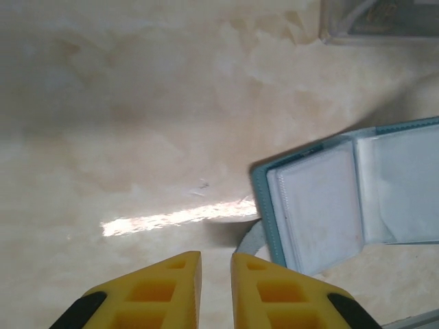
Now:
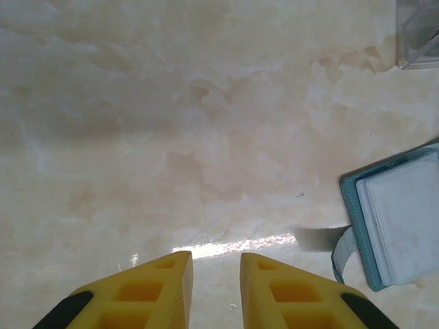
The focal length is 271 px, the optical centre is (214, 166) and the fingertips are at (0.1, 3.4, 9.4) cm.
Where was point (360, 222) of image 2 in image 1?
[270, 215]
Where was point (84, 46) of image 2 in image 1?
out of view
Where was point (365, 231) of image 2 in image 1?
[275, 225]
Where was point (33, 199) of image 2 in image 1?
out of view
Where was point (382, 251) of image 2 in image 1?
[290, 245]
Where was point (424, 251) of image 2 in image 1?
[331, 243]
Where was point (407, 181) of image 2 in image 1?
[320, 172]
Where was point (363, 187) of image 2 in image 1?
[274, 178]
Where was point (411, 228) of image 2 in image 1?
[321, 221]
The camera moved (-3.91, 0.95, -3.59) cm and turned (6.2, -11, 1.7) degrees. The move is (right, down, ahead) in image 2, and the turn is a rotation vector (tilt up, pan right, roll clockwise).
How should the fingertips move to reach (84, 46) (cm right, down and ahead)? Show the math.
Same point in image 1: out of view, so can't triangulate
Depth ~ 18.2 cm
Right of the camera ~ -8.9 cm
Down from the camera ~ -8.2 cm
From the fingertips = (right, down, depth) - fingertips = (-8.9, -8.2, 18.2) - (0.1, 3.4, 9.4) = (-9.0, -11.6, 8.8) cm
Between the fingers? no
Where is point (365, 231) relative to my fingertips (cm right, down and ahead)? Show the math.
Same point in image 1: (275, 225)
Lens distortion: small
Corrected for the turn = (275, 225) rotated by (-6.2, 11, -1.7) degrees = (338, 259)
Shift in y = 259 - 231 = 28 px
Pixels from centre = 259 - 166 = 93 px
Depth = (focal length * move down - pixels from centre * move ahead) / shift = (271 * 0.95 - 93 * (-3.59)) / 28 = (257.45 - (-333.87)) / 28 = 591.32 / 28 = 21.1 cm
Right of the camera = (x - centre x) * depth / focal length = (365 - 214) * 21.1 / 271 = 11.8 cm
Down from the camera = (y - centre y) * depth / focal length = (231 - 166) * 21.1 / 271 = 5.1 cm
From the fingertips = (right, down, depth) - fingertips = (11.8, 5.1, 21.1) - (0.1, 3.4, 9.4) = (11.7, 1.7, 11.7) cm
Between the fingers? no
